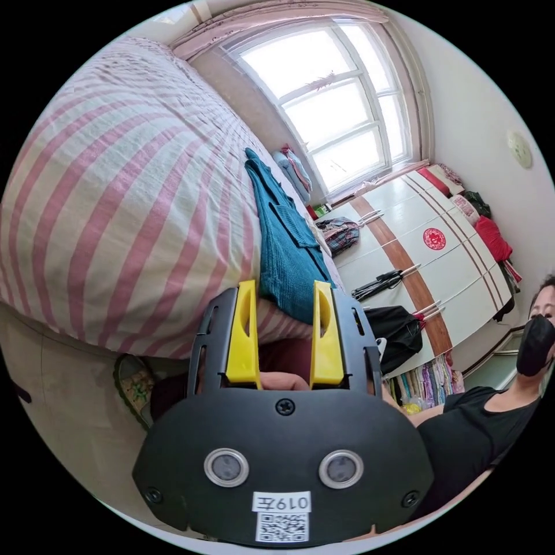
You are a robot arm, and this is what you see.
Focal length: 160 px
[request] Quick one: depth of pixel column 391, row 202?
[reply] 244.9 cm.
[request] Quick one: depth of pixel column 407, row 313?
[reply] 176.6 cm.
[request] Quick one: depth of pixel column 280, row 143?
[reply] 207.7 cm.
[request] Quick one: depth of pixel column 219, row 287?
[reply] 20.3 cm.
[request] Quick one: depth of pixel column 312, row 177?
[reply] 274.9 cm.
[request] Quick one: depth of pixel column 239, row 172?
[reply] 41.5 cm.
